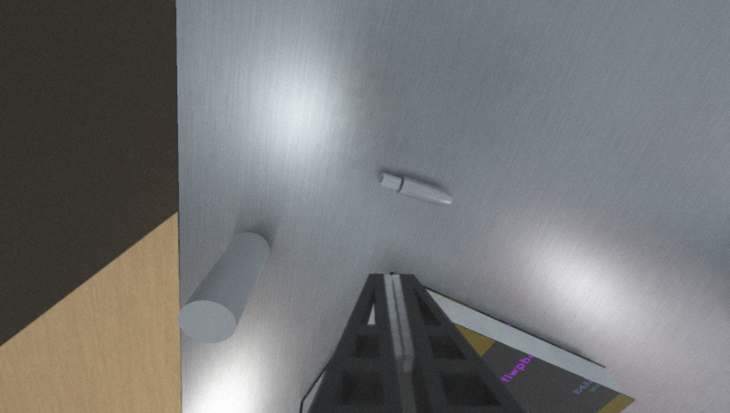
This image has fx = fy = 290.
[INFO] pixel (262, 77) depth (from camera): 6.4 in
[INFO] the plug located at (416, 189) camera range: 7.2 in
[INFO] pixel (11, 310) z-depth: 14.6 in
